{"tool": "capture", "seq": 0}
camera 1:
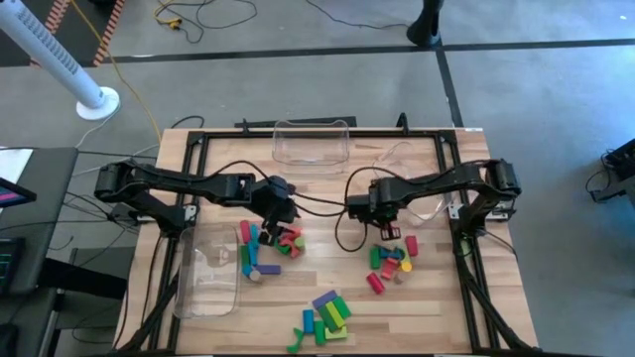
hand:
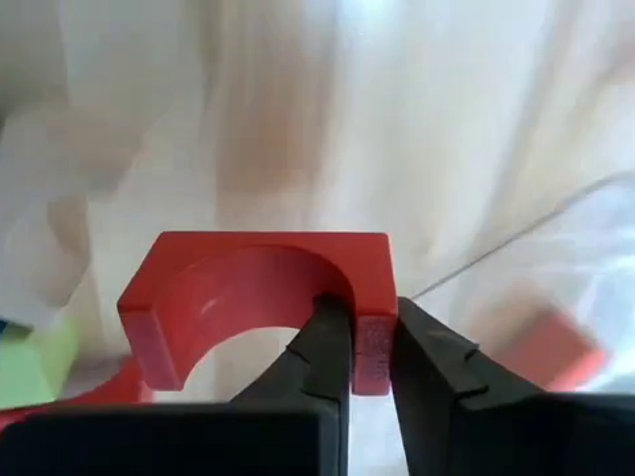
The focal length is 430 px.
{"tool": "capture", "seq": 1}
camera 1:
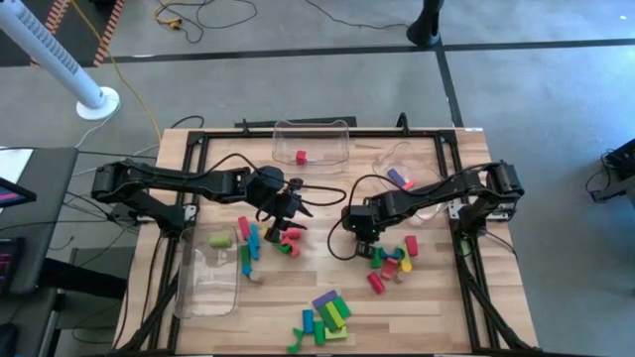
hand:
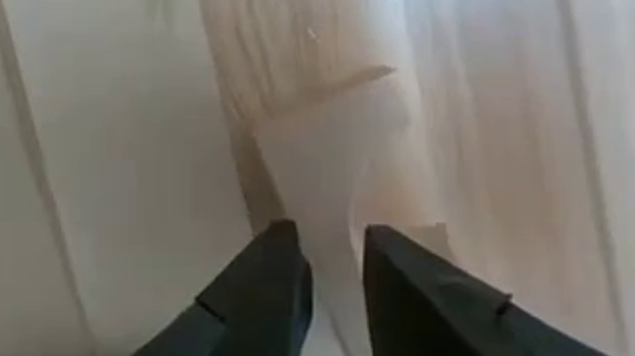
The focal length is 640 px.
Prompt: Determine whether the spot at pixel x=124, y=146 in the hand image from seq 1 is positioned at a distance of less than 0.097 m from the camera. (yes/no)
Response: no

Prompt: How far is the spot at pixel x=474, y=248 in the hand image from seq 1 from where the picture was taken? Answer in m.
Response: 0.148 m

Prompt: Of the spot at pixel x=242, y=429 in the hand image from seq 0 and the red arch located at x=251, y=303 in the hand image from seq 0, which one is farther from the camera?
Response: the red arch located at x=251, y=303 in the hand image from seq 0

